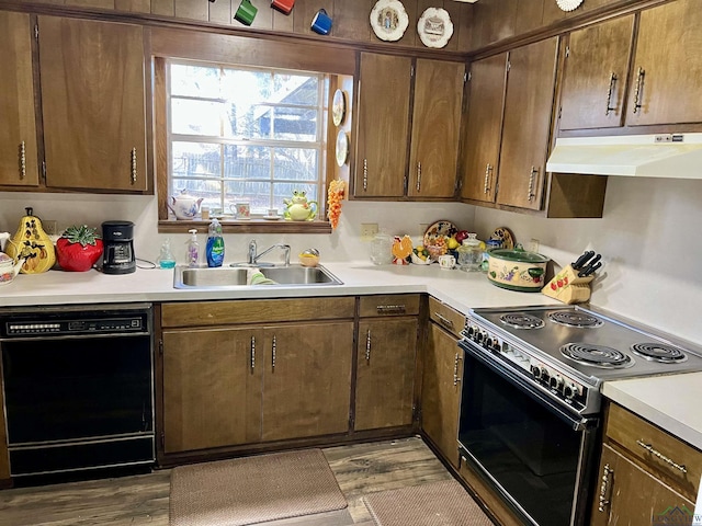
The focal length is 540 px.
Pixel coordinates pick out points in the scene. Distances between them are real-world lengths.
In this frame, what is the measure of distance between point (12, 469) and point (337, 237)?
6.67 ft

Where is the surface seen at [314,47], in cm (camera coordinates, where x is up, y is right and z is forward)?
(115, -20, 289)

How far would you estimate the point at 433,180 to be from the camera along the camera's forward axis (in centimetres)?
319

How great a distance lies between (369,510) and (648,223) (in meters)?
1.76

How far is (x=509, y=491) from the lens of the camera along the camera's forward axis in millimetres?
2154

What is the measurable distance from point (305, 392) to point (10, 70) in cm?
207

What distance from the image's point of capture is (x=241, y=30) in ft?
9.05

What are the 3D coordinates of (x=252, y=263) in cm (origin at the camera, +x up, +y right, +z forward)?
(0, -58, 316)

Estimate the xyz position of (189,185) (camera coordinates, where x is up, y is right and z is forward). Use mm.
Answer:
(454, -950, 3170)

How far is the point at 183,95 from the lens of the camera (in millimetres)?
3061

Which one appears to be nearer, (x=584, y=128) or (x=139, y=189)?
(x=584, y=128)

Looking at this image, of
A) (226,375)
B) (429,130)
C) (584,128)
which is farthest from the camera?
(429,130)

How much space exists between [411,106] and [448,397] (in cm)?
161

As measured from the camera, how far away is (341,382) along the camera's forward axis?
9.39 feet

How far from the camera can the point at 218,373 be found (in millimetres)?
2641

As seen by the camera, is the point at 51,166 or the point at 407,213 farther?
the point at 407,213

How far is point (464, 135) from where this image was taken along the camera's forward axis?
318cm

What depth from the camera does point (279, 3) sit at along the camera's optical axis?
2.73 metres

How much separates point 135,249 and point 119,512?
136cm

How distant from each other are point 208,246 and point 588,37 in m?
2.13

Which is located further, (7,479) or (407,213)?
(407,213)

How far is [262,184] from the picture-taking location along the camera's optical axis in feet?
10.8

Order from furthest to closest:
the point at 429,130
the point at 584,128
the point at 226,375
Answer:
the point at 429,130 > the point at 226,375 > the point at 584,128
